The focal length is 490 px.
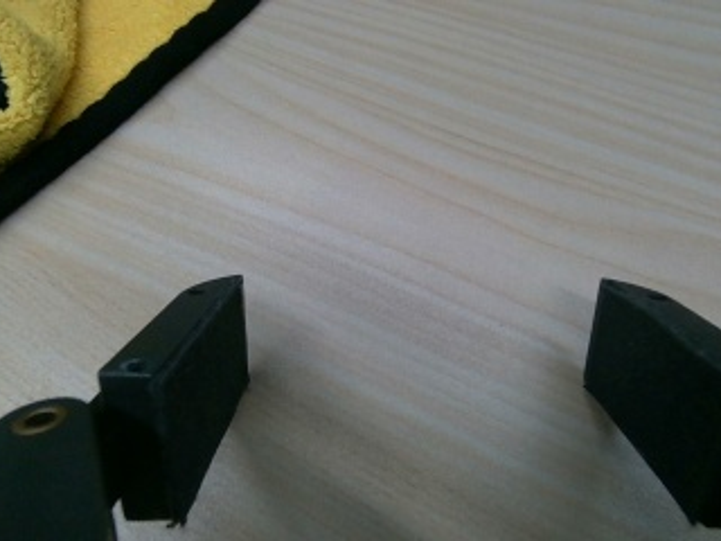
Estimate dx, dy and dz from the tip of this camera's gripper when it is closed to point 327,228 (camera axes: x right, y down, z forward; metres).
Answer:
(-0.019, -0.017, 0.014)

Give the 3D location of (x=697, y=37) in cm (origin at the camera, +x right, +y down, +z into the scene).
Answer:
(11.3, -7.8, 16.1)

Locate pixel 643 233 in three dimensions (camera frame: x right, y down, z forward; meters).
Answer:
(0.072, -0.010, 0.123)

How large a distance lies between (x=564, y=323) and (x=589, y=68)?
0.092 meters

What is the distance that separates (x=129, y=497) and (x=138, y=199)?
0.090 m

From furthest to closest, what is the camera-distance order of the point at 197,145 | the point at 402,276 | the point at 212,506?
the point at 197,145 → the point at 402,276 → the point at 212,506

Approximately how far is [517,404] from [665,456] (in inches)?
1.39

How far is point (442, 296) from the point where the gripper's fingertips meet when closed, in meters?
0.010

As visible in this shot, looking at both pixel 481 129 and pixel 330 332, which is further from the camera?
pixel 481 129

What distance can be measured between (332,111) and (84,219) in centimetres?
7.5

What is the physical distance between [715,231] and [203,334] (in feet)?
0.415

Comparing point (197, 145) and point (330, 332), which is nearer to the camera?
point (330, 332)

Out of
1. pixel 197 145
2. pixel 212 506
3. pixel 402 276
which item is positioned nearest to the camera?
pixel 212 506

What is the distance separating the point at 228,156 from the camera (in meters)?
0.139

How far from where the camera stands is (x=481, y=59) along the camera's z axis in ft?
0.517

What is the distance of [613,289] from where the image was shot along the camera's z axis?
81 millimetres

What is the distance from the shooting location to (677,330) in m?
0.069

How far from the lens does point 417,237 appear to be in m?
0.124

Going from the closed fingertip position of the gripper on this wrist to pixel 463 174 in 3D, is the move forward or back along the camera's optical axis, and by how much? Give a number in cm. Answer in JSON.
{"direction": "forward", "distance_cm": 2.2}

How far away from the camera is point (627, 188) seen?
0.130m

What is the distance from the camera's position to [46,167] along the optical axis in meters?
0.137

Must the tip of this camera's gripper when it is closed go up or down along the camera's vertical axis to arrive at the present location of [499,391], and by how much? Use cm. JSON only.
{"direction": "down", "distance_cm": 2.0}

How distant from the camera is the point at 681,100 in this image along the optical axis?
0.480 feet

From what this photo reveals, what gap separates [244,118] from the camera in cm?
14.6

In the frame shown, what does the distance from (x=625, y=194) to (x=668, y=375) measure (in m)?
0.075

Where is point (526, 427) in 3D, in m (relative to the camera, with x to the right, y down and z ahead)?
(0.034, 0.033, 0.101)
